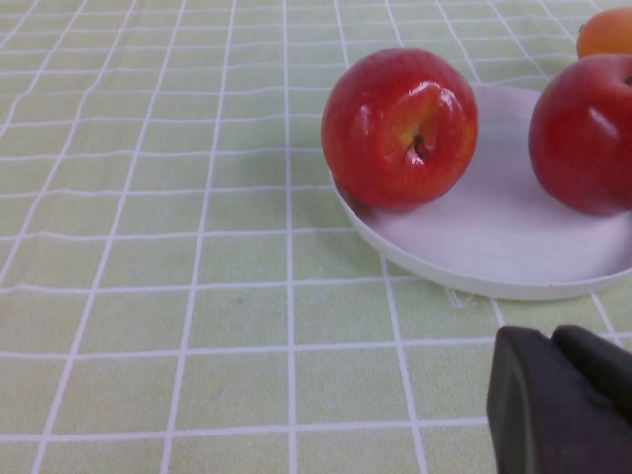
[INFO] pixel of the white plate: (x=513, y=248)
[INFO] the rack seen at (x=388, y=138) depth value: Not in the image
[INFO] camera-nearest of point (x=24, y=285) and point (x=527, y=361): Point (x=527, y=361)
